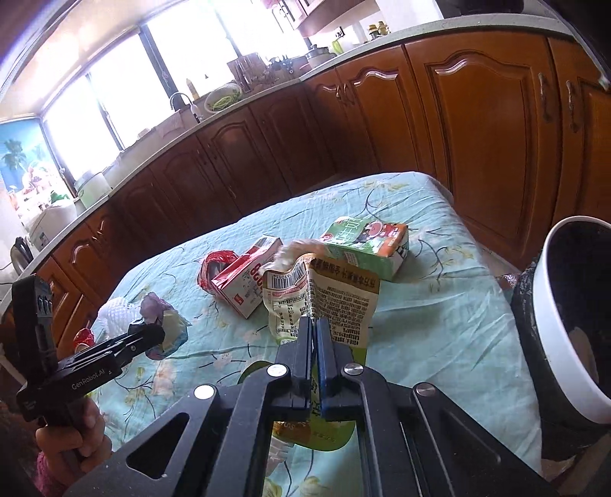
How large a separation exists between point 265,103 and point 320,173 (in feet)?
1.911

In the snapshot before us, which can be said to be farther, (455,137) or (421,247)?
(455,137)

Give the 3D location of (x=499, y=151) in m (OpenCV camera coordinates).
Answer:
(0.474, -0.279, 0.399)

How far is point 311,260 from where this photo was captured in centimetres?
14.3

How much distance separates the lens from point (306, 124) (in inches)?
49.54

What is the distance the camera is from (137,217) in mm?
1159

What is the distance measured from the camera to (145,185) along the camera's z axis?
1092 mm

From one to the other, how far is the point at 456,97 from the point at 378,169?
0.624m

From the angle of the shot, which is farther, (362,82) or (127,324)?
(362,82)

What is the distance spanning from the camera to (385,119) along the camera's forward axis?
0.742 m

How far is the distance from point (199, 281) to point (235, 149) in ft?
3.901

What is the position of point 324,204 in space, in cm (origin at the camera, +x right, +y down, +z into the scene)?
(2.0, -8.8, 34.9)

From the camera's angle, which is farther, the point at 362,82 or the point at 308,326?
the point at 362,82

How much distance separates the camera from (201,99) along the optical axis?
4.231ft

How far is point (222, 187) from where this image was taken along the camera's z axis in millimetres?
1297

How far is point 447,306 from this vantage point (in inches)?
6.11

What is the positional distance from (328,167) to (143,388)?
1513 millimetres
